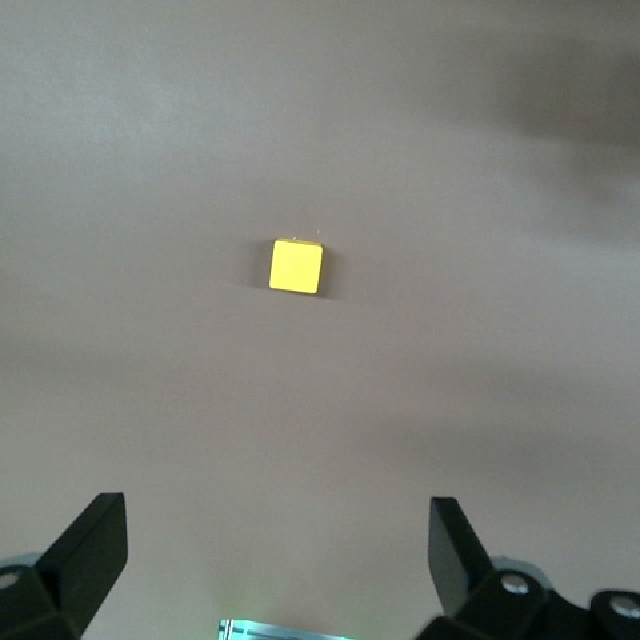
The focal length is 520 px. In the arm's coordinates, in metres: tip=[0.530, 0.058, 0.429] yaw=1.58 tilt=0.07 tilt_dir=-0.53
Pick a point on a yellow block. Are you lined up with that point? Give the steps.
Yellow block: pixel (296, 259)
Where the gripper would land: (317, 306)
Gap right in the image: about -0.019 m
Gap up in the image: about 0.056 m
Image right, in the arm's axes = (cos(yaw), sin(yaw)) = (cos(1.58), sin(1.58)) = (-0.009, 1.000)
Image up, in the arm's axes = (-sin(yaw), cos(yaw)) = (-1.000, -0.009)
Move = gap right * image right + gap up * image up = -0.019 * (-0.009, 1.000) + 0.056 * (-1.000, -0.009) = (-0.056, -0.020) m
Goal = tip + move = (0.530, 0.058) + (-0.056, -0.020) = (0.474, 0.038) m
Distance to move = sqrt((-0.056)^2 + (-0.020)^2) = 0.059 m
Lined up (within 0.02 m)? 0.059 >= 0.02, so no
